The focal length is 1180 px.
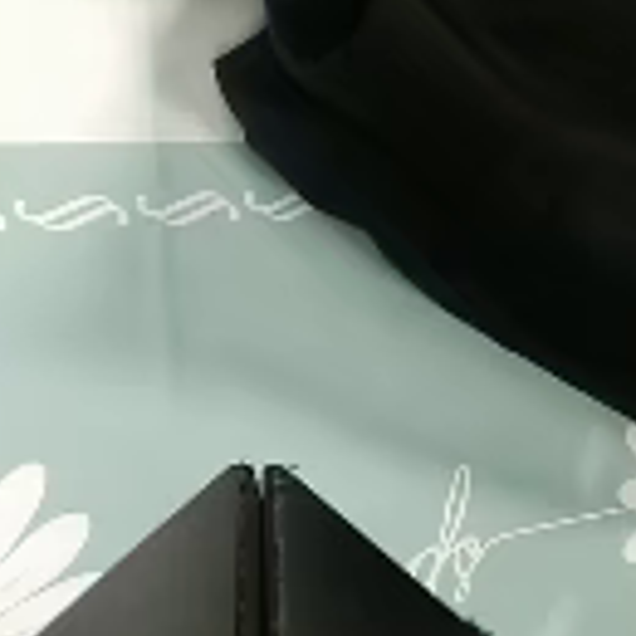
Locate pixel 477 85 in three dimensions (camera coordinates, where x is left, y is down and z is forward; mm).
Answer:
(-50, -73, 371)

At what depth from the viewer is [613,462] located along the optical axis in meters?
0.426

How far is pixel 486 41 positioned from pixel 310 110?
0.073 metres

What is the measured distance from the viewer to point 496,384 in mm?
398

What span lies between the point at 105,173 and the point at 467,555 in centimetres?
17.6

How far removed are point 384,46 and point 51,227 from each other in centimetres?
11.1

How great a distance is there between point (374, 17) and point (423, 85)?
0.096 feet

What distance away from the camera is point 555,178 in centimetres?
39.1

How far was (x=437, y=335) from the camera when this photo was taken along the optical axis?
0.386 meters

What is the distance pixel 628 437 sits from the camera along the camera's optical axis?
1.409ft

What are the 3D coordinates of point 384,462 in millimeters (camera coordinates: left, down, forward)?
(-21, 46, 375)

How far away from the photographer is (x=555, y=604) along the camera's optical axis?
413 mm

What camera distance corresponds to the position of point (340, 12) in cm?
34.3

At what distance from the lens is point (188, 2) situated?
336 mm

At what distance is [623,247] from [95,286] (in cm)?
18.3

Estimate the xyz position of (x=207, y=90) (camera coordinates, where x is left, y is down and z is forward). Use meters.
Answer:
(0.032, -0.066, 0.340)

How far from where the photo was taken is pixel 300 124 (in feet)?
1.153

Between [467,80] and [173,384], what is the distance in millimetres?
131
